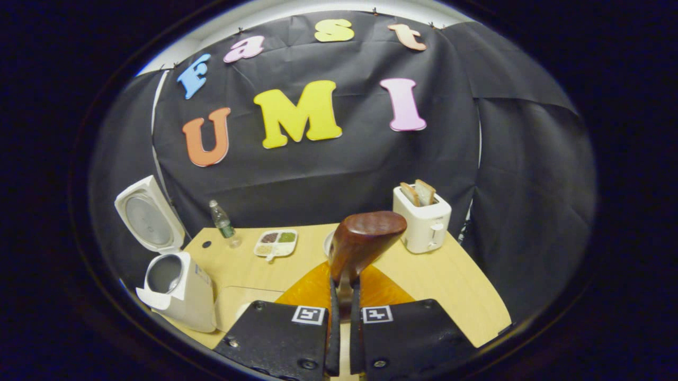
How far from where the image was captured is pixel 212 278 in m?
0.376

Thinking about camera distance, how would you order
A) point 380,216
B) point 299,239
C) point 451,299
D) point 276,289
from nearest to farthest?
1. point 380,216
2. point 451,299
3. point 276,289
4. point 299,239

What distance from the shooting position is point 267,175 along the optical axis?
0.718m

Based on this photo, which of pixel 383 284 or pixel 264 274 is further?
pixel 264 274

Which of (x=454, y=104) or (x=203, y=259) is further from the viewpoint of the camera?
(x=454, y=104)

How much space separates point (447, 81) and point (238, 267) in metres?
1.292

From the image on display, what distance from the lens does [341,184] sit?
2.493 feet

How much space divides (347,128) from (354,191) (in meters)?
0.319

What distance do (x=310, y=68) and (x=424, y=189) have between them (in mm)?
732

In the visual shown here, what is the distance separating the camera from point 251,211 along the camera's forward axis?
77.0 cm

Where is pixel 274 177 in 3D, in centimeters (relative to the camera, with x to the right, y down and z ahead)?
(-29.4, -7.9, 72.5)

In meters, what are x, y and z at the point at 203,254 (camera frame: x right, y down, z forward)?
(-0.565, 0.289, 0.486)

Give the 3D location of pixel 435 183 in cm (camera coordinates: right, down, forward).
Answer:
(47.9, -5.5, 77.1)

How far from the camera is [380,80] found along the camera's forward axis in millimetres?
589

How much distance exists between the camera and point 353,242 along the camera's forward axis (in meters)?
0.074

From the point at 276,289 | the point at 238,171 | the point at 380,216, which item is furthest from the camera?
the point at 238,171

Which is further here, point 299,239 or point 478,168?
point 478,168

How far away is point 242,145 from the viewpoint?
65.2cm

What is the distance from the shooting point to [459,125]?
643 mm

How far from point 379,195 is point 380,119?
392 mm

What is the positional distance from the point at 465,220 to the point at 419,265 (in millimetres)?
738

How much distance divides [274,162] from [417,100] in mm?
723

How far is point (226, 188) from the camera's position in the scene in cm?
70.4
